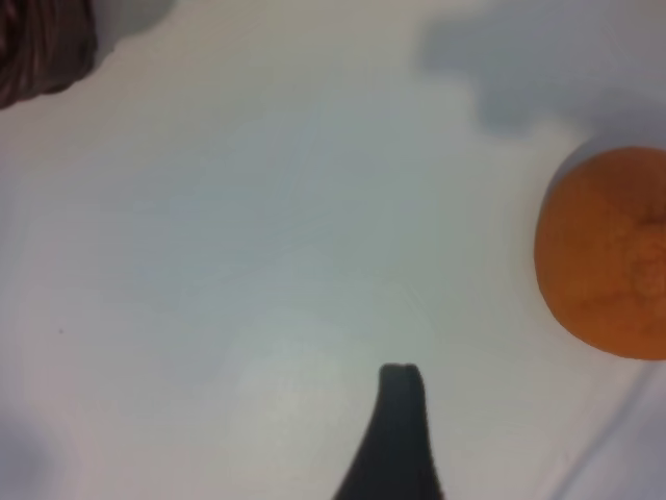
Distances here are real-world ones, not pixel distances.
From the spot at (58, 317) to the spot at (270, 24) it is 7 inches.
In the real scene, the spot at (453, 133) and the spot at (91, 165) are separated by 7 inches, point to point.
The spot at (270, 24) has a depth from the camera of 9 inches.
Going straight from the spot at (148, 221) to the spot at (447, 230) covers 5 inches.
The z-distance from the camera to the spot at (447, 230) is 9 inches.
